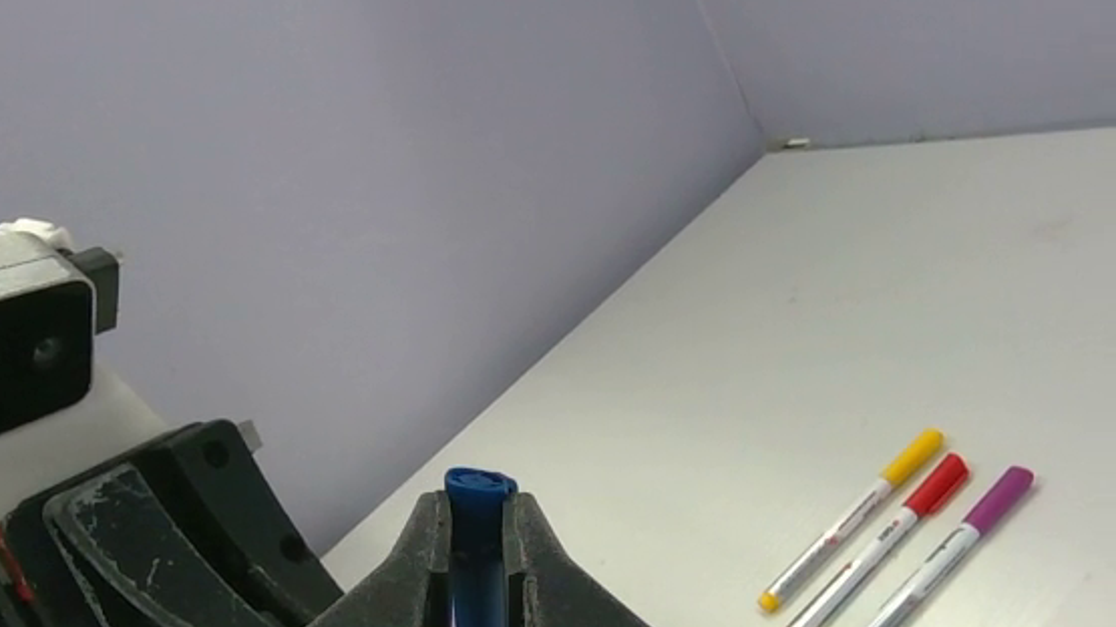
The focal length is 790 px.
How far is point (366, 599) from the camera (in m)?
0.09
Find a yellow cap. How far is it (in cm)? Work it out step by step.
Position in the image: (925, 445)
Edge pixels: (888, 482), (938, 432)
Apparent span = sqrt((938 - 888)^2 + (482 - 432)^2) = 71 px
Physical span: about 4.1 cm
Distance from the camera = focal length * physical span / apparent span = 790 * 4.1 / 71 = 45.6 cm
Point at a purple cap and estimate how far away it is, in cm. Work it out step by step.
Position in the image: (1010, 487)
Edge pixels: (974, 525), (1026, 470)
Apparent span = sqrt((1026 - 974)^2 + (525 - 470)^2) = 76 px
Physical span: about 3.9 cm
Distance from the camera = focal length * physical span / apparent span = 790 * 3.9 / 76 = 40.5 cm
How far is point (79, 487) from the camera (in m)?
0.18
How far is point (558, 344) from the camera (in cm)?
81.4
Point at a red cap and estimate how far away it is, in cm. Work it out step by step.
Position in the image: (948, 477)
Edge pixels: (915, 512), (962, 461)
Apparent span = sqrt((962 - 915)^2 + (512 - 461)^2) = 69 px
Physical span: about 3.7 cm
Distance from the camera = focal length * physical span / apparent span = 790 * 3.7 / 69 = 42.4 cm
